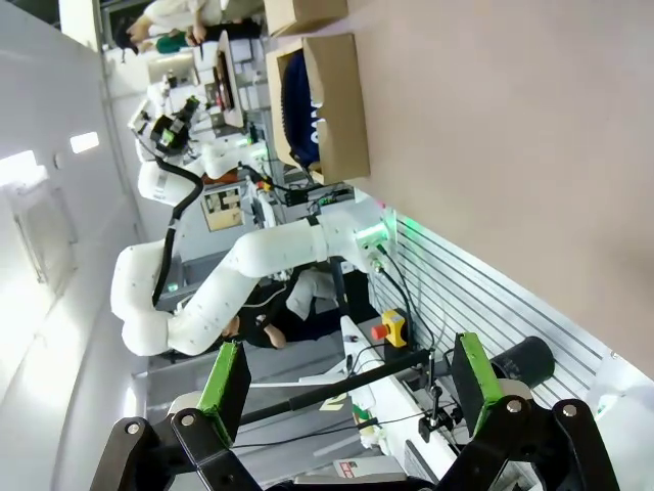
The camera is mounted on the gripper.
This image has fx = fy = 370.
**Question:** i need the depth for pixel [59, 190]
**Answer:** 262.3 cm

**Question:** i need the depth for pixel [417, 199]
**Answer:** 50.3 cm

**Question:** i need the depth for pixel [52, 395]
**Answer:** 180.3 cm

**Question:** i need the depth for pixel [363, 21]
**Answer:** 47.6 cm

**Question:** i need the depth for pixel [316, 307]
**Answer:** 320.2 cm

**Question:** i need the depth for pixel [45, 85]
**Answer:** 254.8 cm

